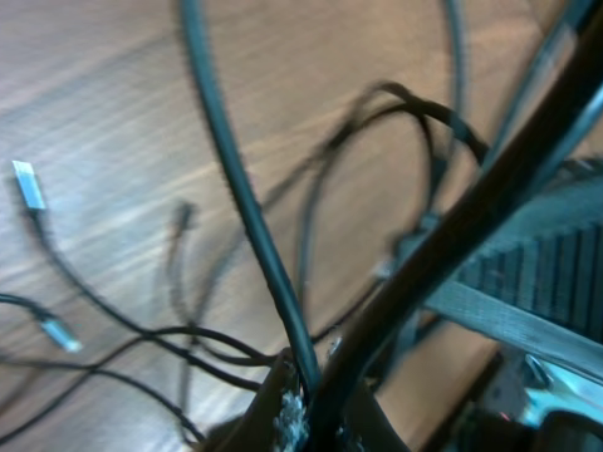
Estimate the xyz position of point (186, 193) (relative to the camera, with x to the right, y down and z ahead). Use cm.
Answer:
(-9.6, -2.7, 34.9)

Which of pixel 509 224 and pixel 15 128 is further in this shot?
pixel 15 128

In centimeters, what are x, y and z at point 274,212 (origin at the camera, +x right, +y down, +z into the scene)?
(-2.5, -1.2, 38.6)

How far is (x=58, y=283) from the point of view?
0.976 feet

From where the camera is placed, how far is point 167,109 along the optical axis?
0.350 m

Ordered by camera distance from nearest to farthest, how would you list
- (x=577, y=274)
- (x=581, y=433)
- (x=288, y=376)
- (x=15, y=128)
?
(x=288, y=376)
(x=577, y=274)
(x=15, y=128)
(x=581, y=433)

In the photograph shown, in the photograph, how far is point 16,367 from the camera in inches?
11.03

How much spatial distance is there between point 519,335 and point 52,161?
0.322 metres

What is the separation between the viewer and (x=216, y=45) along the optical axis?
380 millimetres

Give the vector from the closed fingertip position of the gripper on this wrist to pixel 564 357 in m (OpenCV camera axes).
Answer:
(0.062, -0.001, 0.004)

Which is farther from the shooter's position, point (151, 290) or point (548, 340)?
point (151, 290)

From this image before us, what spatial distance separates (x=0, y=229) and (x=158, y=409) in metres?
0.171

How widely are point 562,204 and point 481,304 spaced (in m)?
0.031

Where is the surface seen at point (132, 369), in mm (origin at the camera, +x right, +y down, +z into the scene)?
(-126, 108, 312)

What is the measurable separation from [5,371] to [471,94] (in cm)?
58.3

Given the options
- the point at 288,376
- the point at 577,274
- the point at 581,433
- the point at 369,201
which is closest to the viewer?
the point at 288,376

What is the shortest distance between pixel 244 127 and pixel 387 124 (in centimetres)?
17.8

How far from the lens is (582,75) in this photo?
0.152ft

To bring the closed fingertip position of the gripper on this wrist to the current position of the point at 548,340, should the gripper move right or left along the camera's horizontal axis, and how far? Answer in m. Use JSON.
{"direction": "right", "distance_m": 0.058}

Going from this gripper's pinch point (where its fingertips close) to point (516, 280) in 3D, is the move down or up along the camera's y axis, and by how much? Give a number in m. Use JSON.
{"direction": "up", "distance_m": 0.020}

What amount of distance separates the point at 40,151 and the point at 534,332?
0.329 m

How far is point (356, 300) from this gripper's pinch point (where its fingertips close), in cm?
32.8

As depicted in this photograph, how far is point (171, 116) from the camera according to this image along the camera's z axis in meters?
0.352

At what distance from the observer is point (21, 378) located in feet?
0.920

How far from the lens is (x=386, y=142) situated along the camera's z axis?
46.5 centimetres

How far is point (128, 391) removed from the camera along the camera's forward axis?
0.309 meters
